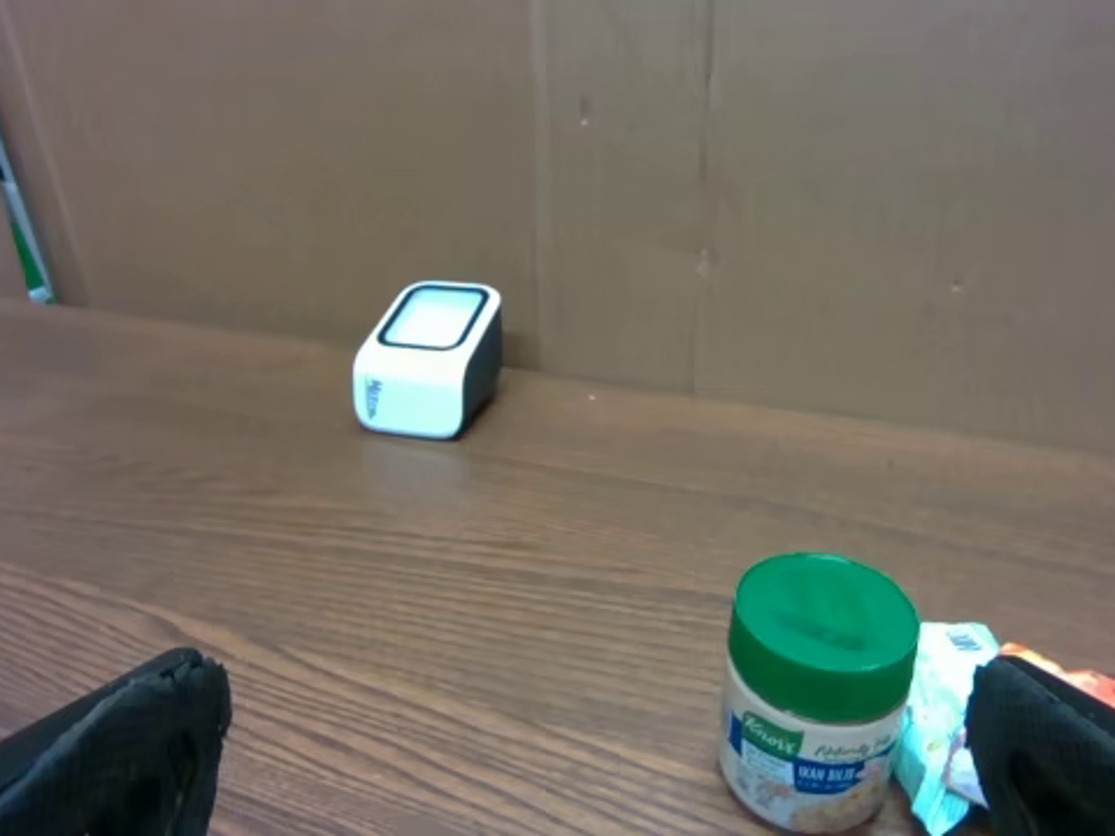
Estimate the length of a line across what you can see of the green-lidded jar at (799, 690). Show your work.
Real size ~ 5.9 cm
Edges: (728, 679), (902, 708)
Size in pixels = sqrt((902 - 728)**2 + (708 - 679)**2) = 176 px
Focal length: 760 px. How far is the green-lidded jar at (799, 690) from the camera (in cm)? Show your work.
Depth = focal length * real size / size in pixels = 760 * 5.9 / 176 = 25.5 cm
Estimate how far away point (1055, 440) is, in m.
0.564
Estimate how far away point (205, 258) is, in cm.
81.8
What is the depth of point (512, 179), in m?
0.639
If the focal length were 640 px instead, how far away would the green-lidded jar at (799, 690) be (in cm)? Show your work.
Depth = focal length * real size / size in pixels = 640 * 5.9 / 176 = 21.5 cm
